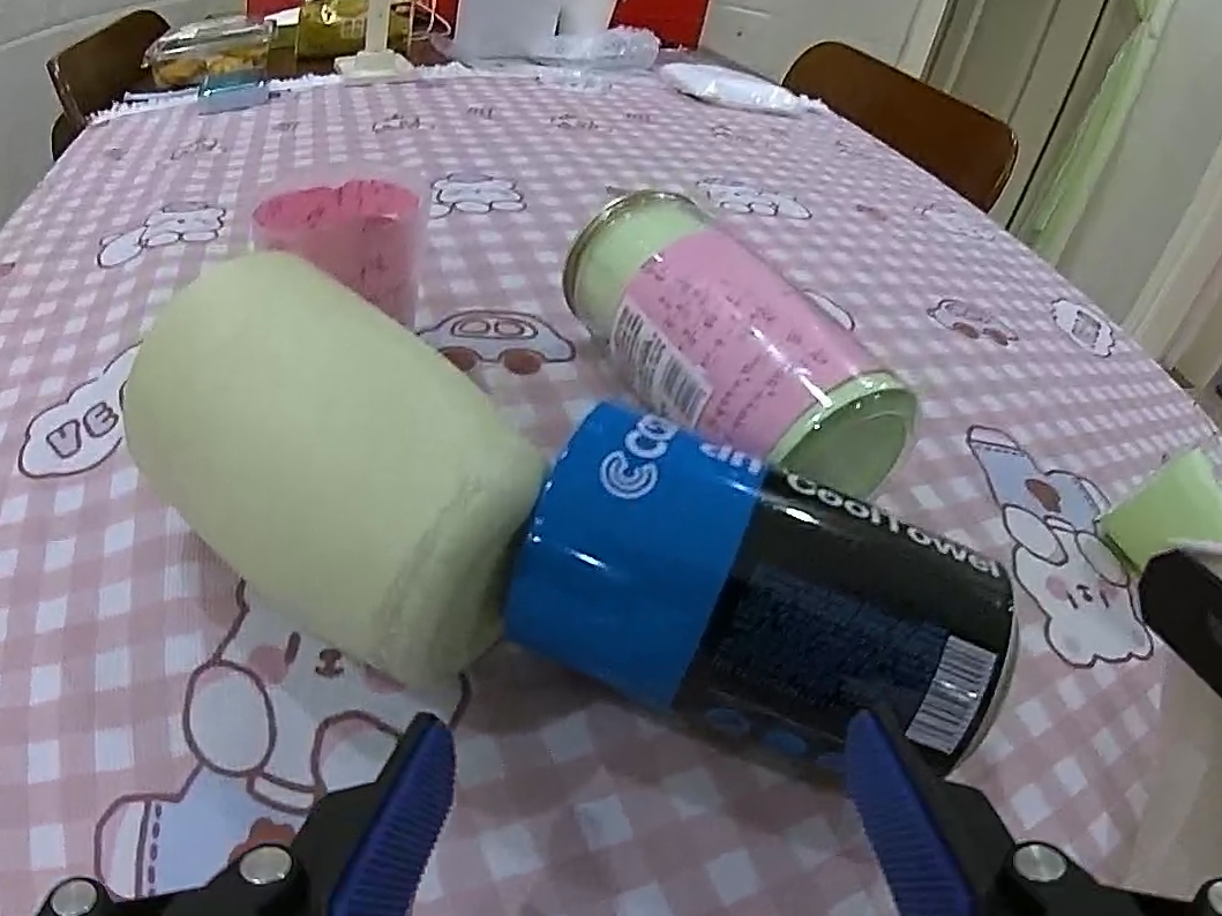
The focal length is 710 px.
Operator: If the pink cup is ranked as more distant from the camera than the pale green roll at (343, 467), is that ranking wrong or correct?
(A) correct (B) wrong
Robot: (A) correct
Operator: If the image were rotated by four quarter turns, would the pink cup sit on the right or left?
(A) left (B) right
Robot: (A) left
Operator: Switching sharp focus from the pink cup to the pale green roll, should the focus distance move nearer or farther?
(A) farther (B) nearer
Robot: (B) nearer
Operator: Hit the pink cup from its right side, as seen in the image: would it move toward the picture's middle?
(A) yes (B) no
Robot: (B) no
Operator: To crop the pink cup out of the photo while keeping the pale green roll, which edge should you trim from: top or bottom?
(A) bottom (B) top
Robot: (B) top
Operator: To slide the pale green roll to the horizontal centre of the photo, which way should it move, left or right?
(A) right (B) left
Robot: (A) right
